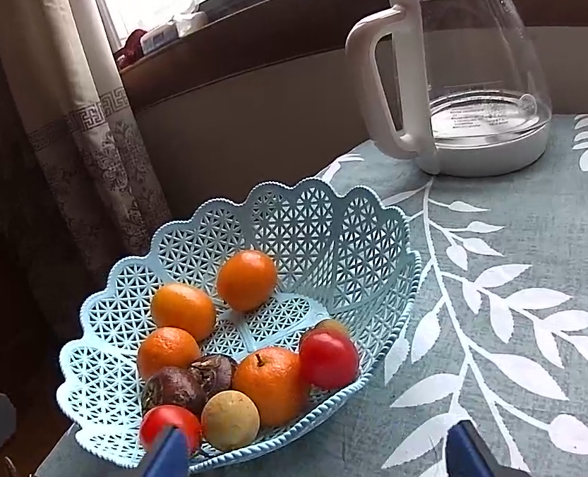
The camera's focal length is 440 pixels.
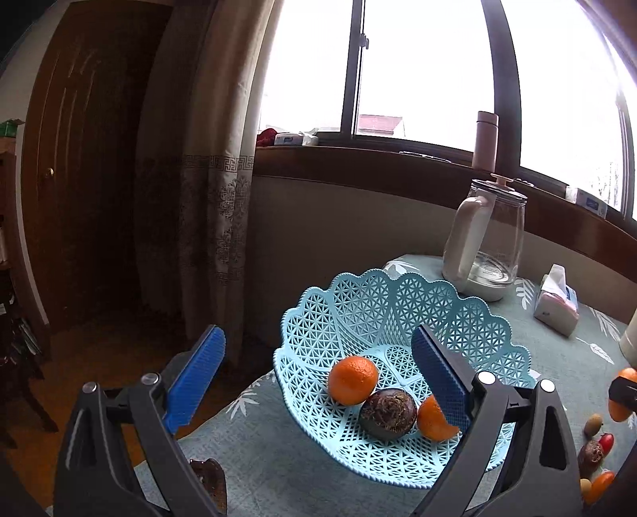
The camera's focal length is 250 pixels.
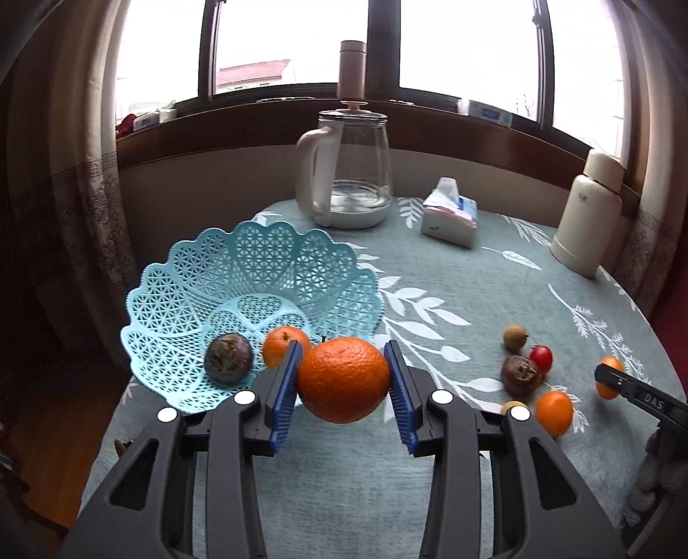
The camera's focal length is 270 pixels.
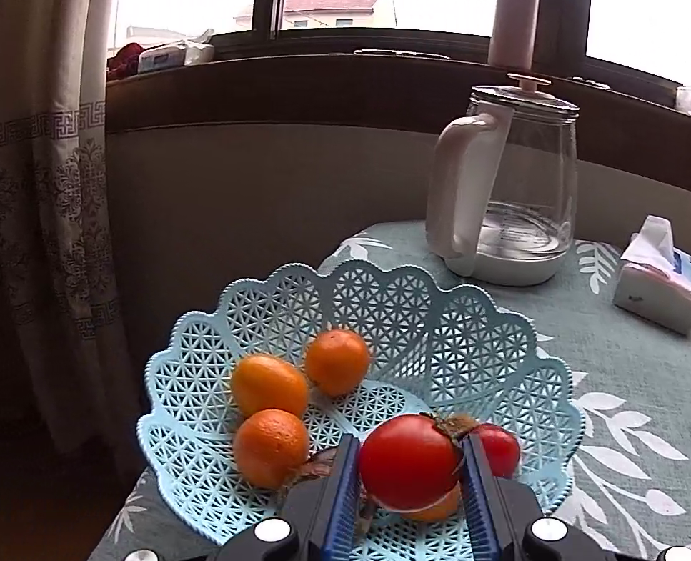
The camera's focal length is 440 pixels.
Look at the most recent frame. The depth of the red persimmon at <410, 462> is 10.3 centimeters.
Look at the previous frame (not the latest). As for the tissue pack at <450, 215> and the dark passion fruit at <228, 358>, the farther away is the tissue pack.
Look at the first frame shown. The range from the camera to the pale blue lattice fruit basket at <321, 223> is 29.6 centimeters.
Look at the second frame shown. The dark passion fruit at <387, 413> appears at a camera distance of 13.8 centimeters.
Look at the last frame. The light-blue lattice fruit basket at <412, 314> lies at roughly 29.1 centimeters from the camera.
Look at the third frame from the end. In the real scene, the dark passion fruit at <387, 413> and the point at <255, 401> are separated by 9.9 centimeters, point to point.
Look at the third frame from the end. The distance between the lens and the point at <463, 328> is 21.8 centimeters.
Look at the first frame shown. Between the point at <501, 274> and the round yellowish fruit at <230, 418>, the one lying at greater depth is the point at <501, 274>.
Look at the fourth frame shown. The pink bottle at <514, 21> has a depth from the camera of 52.4 centimeters.
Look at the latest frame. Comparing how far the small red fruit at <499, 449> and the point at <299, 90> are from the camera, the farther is the point at <299, 90>.
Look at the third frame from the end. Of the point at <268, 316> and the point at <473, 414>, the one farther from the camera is the point at <268, 316>.
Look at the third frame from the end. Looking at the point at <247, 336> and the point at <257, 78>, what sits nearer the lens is the point at <257, 78>.
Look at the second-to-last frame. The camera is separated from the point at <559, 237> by 40.2 centimeters.
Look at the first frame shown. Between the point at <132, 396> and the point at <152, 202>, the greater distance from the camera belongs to the point at <152, 202>.
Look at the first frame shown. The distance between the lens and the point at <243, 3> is 78.8 centimeters.
